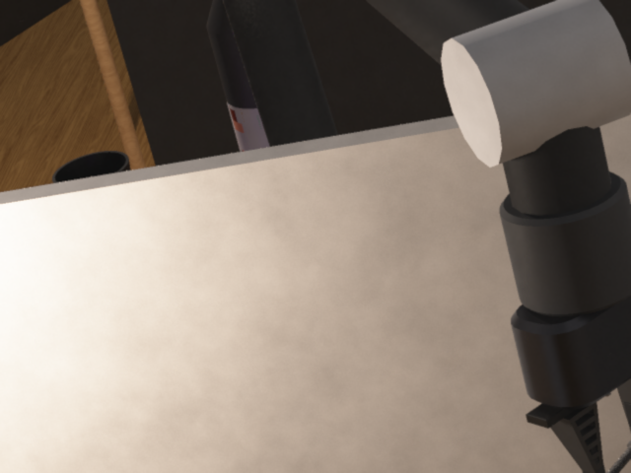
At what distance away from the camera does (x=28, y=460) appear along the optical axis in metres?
1.469

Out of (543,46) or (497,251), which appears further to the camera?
(497,251)

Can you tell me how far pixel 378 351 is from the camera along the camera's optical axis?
54.98 inches

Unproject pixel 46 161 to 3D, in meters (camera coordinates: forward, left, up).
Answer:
(4.081, 0.533, 0.150)

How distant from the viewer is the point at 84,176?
6.903ft

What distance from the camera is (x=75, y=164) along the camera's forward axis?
6.880 ft

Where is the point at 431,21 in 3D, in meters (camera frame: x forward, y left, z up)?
(1.198, -0.068, 0.126)

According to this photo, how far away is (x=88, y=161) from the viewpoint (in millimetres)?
2101

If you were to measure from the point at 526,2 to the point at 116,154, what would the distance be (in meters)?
0.560

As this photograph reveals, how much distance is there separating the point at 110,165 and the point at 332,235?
2.547 feet

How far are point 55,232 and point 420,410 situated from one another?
27.8cm

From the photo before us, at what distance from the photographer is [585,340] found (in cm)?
115.9

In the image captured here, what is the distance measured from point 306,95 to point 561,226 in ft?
1.906

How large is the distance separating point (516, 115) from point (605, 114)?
5.8cm

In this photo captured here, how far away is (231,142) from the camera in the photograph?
2495 millimetres

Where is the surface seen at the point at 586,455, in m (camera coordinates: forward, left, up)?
(1.202, -0.158, -0.128)

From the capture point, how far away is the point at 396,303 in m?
1.377

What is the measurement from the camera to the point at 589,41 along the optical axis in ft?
3.642

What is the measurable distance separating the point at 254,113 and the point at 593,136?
858 millimetres

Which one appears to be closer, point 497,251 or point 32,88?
point 497,251

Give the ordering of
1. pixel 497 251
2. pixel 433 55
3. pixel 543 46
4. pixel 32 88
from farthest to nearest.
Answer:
pixel 32 88 → pixel 497 251 → pixel 433 55 → pixel 543 46

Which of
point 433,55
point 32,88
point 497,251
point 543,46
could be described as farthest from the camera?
point 32,88
